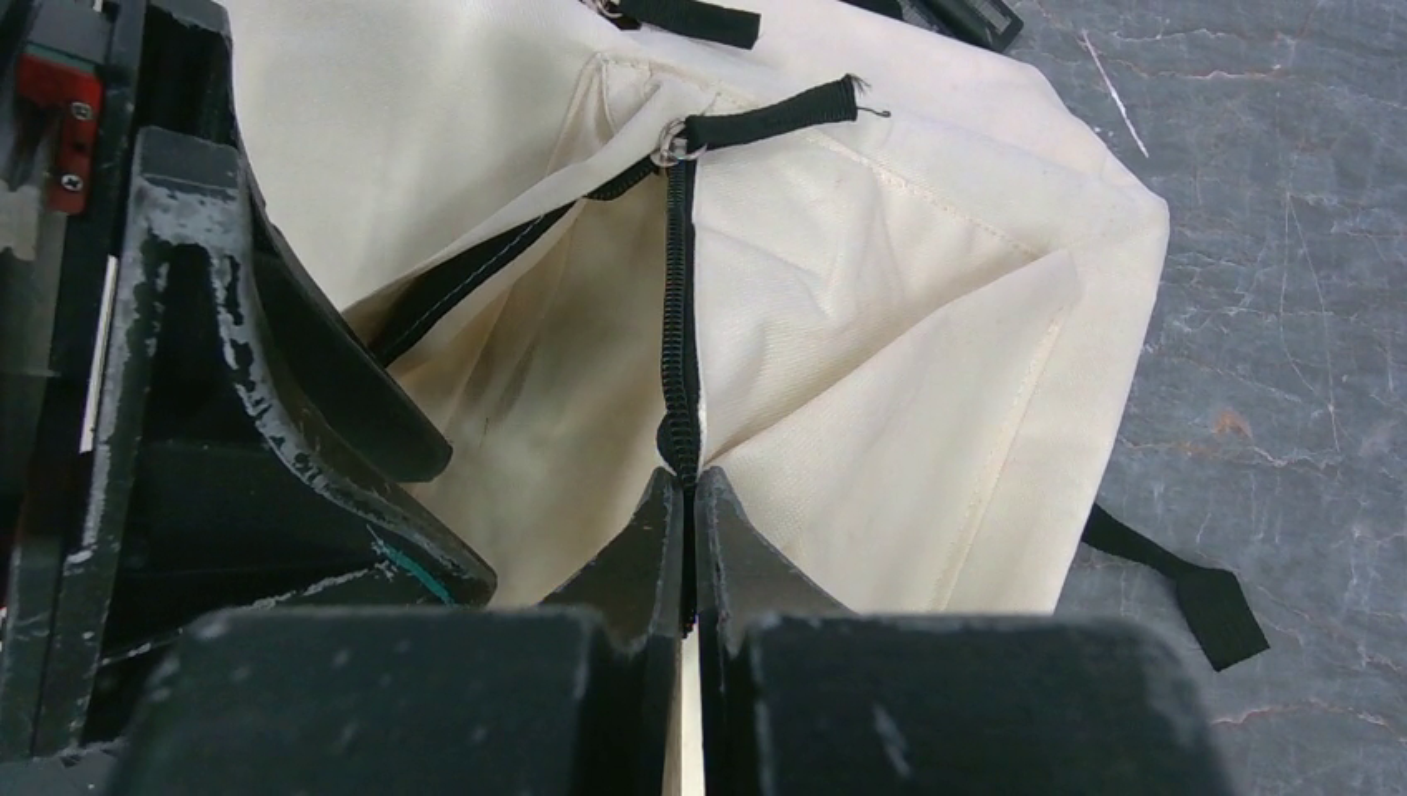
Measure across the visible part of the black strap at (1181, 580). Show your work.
Real size ≈ 8.4 cm
Edges: (1122, 522), (1256, 653)
Apparent size = √((1256 - 1122)² + (653 - 522)²) = 187 px
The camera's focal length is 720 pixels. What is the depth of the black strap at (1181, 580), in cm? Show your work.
Depth = focal length · real size / apparent size = 720 · 8.4 / 187 = 32.3 cm
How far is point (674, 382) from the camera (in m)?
0.144
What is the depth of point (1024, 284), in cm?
22.9
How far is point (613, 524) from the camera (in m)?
0.228
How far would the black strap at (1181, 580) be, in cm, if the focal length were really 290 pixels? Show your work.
Depth = focal length · real size / apparent size = 290 · 8.4 / 187 = 13.0 cm
